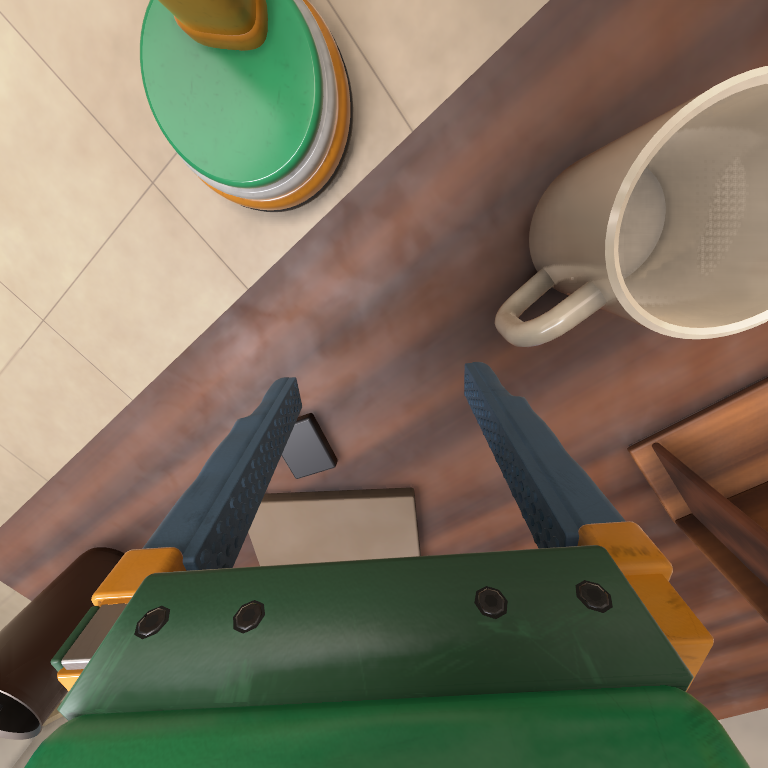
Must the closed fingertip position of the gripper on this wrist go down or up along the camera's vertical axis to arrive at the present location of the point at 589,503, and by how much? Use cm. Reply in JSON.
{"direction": "down", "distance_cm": 2.7}

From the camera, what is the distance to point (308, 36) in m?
0.616

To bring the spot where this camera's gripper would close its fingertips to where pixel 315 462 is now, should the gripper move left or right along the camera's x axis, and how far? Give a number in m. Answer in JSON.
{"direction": "left", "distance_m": 0.049}

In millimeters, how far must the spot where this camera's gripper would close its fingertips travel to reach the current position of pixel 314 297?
84

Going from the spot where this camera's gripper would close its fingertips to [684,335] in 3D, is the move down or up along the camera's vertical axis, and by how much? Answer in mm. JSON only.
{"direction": "up", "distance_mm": 18}

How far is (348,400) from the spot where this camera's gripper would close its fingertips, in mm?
78

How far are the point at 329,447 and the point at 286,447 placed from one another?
1.22 inches

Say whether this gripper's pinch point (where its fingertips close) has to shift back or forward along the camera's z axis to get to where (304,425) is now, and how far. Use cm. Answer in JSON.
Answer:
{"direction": "forward", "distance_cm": 7.2}

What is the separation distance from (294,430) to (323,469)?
3.7 centimetres

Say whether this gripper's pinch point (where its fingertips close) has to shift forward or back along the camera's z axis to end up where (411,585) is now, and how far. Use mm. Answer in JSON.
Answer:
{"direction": "back", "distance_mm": 113}

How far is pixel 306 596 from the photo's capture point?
0.055 m

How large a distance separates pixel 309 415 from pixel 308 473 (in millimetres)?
47

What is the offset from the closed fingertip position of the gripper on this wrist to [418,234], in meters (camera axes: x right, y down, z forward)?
(0.021, -0.087, 0.028)

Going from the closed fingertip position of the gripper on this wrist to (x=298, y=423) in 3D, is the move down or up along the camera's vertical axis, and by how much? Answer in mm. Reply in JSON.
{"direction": "down", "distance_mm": 27}

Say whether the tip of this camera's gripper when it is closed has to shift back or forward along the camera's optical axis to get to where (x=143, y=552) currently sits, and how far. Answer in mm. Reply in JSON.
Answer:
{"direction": "back", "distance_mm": 94}

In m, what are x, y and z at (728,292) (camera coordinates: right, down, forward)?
(0.134, -0.035, 0.133)

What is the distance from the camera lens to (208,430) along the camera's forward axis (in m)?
0.260

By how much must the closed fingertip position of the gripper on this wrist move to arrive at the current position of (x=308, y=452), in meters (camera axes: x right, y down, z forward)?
(-0.054, 0.049, 0.081)

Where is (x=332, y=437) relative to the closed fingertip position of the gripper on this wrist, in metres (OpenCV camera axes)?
(-0.037, 0.039, 0.086)

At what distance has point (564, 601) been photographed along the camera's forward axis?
0.166 feet
